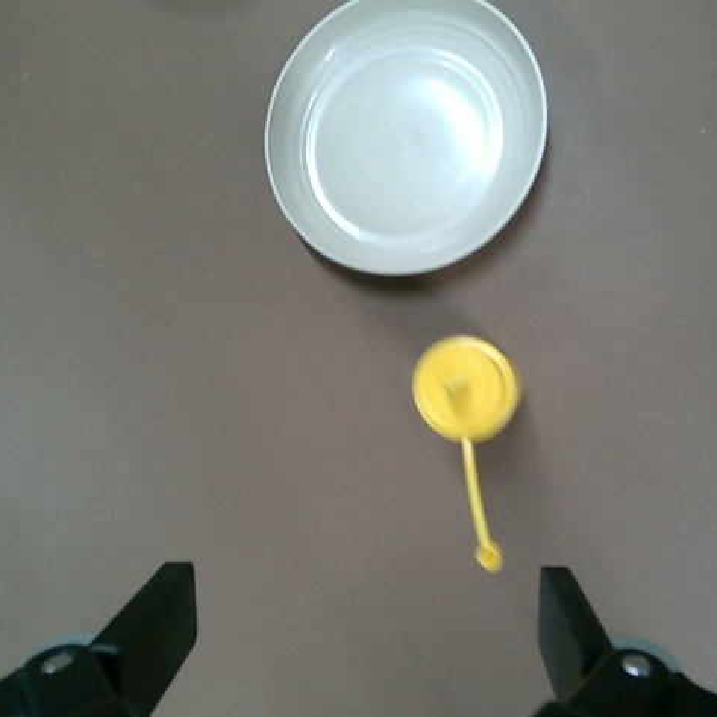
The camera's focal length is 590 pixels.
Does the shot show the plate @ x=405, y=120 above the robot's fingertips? yes
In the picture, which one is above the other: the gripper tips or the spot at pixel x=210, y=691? the gripper tips
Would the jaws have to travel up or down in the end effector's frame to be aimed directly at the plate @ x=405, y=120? up
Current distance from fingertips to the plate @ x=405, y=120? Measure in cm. 34.4 cm
